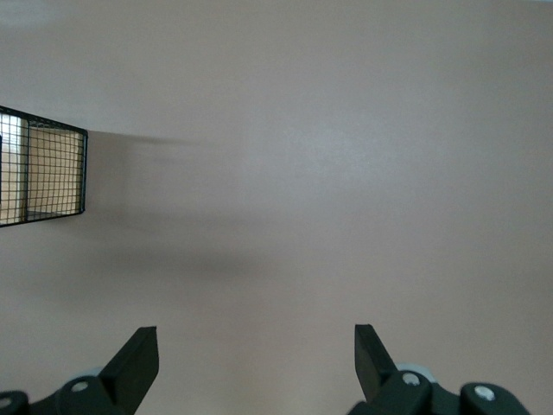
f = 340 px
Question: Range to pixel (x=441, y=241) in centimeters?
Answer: 62.9 cm.

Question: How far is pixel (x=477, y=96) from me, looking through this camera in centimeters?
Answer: Somewhere near 60.3 cm.

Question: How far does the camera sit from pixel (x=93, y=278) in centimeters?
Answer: It's about 64.8 cm away.

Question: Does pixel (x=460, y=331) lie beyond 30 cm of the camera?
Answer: Yes

